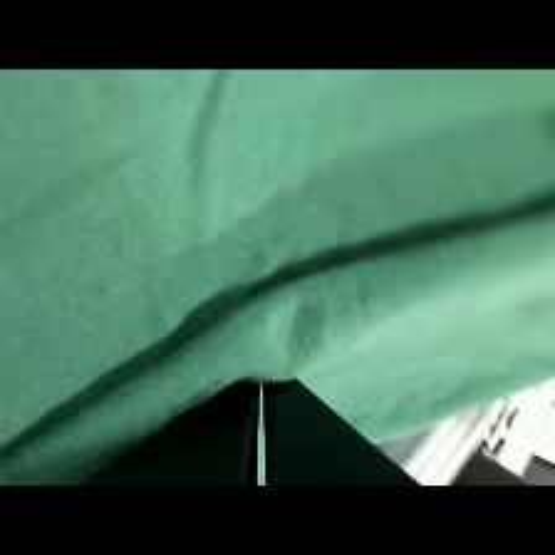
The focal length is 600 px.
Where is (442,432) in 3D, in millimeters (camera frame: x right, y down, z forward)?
(159, 126, 515)

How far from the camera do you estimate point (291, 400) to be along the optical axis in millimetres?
136

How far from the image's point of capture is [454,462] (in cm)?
55.9

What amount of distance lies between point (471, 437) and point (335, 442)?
1.693 feet

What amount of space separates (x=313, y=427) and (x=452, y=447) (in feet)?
1.61

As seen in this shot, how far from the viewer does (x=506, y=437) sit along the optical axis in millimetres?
674

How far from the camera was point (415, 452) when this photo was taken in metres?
0.46

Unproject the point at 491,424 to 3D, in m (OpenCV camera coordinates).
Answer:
(0.242, 0.143, 0.616)

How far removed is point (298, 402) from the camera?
13.5 cm

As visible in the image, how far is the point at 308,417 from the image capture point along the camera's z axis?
0.13 m

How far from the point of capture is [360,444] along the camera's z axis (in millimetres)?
115

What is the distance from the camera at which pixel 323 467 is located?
0.11 metres

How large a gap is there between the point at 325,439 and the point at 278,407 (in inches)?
0.80

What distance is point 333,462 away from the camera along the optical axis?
0.11 m

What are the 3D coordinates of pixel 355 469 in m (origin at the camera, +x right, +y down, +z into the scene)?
(0.017, 0.033, 0.106)
